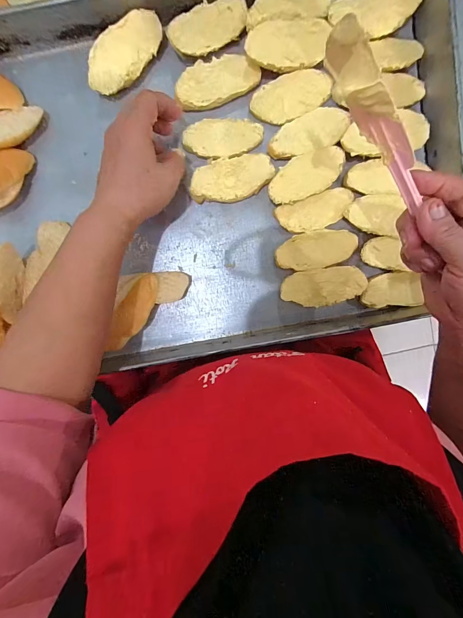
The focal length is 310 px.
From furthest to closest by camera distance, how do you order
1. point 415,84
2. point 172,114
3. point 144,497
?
point 415,84 → point 172,114 → point 144,497

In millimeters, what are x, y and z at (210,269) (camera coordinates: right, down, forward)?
(-25, -47, 371)

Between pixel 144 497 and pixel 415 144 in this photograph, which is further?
pixel 415 144

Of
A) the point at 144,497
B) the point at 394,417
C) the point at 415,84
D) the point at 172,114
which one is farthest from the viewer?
the point at 415,84

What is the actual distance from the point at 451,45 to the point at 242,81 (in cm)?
20.1

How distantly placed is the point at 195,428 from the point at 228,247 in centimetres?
22.3

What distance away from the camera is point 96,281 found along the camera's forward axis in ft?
0.868

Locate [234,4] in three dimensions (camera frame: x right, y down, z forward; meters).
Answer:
(0.003, -0.311, 0.315)

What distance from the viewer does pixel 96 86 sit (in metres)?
0.325

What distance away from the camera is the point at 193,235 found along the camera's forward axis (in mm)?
366

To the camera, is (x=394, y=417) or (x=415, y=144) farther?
(x=415, y=144)

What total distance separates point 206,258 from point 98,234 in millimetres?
134

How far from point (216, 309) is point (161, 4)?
1.035ft

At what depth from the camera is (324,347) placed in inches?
15.57

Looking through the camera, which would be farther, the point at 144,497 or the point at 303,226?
the point at 303,226

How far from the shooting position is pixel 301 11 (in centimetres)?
31.5

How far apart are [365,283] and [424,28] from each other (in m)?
0.267

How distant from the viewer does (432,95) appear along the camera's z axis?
327 mm

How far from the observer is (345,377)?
0.778 ft

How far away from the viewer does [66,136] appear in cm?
35.2

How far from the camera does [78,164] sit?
356mm

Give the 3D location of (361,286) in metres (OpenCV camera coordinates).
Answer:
(0.145, -0.025, 0.345)
